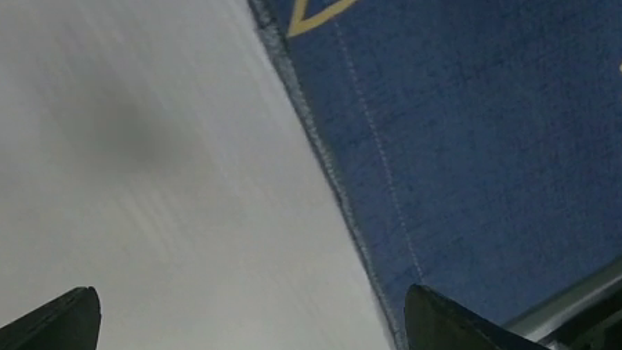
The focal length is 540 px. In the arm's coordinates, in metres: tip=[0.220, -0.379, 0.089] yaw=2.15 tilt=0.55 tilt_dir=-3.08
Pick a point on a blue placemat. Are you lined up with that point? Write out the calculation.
Blue placemat: pixel (477, 53)
Where the gripper would land: (199, 213)
Gap right in the picture ≈ 0.112 m
Gap up in the picture ≈ 0.057 m
Picture right, in the arm's axes = (cos(yaw), sin(yaw)) = (cos(2.15), sin(2.15)) = (-0.547, 0.837)
Picture up, in the arm's axes = (-sin(yaw), cos(yaw)) = (-0.837, -0.547)
Move = gap right × picture right + gap up × picture up = 0.112 × (-0.547, 0.837) + 0.057 × (-0.837, -0.547) = (-0.109, 0.063) m
Goal = tip + move = (0.220, -0.379) + (-0.109, 0.063) = (0.111, -0.316) m
Length of the move = √((-0.109)² + 0.063²) = 0.126 m
Lined up (within 0.02 m)? 0.126 ≥ 0.02, so no
